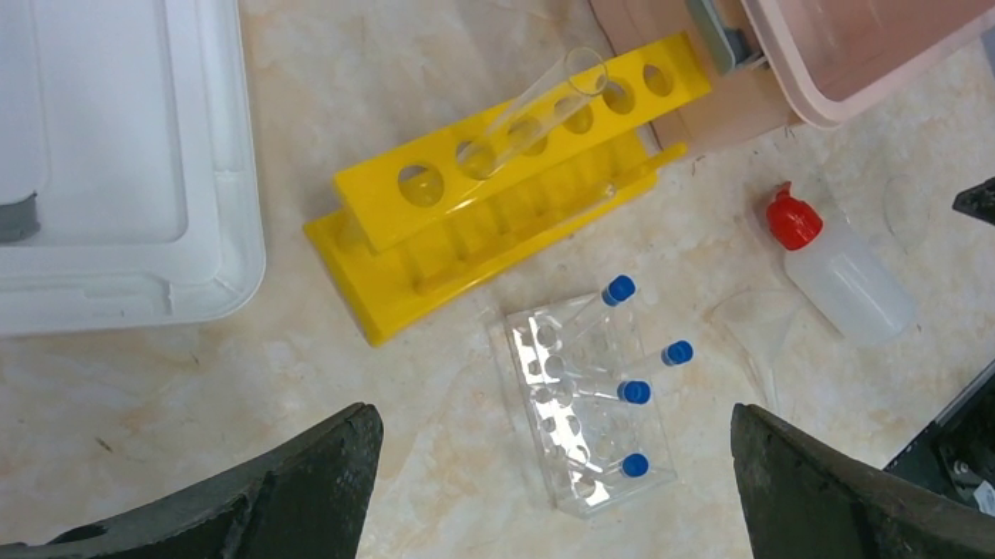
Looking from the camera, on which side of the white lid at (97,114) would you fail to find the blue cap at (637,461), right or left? Left
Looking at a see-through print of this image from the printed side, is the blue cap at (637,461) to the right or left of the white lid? Right
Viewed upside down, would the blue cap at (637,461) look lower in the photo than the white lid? No
